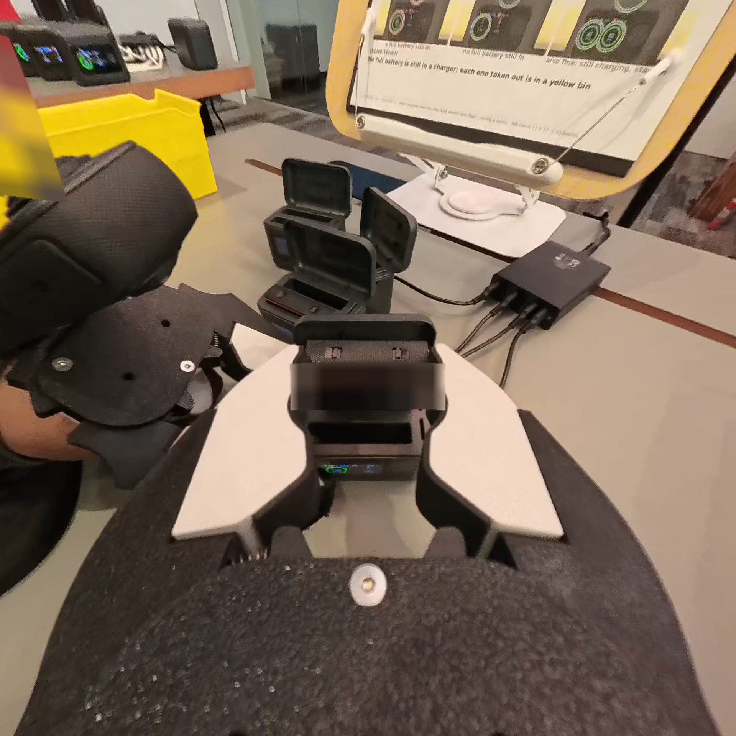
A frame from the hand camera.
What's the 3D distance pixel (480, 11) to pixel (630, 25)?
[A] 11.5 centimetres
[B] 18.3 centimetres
[A]
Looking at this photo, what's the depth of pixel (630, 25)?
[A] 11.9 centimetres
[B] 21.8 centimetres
[B]
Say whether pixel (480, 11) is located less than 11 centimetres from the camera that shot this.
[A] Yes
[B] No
[B]
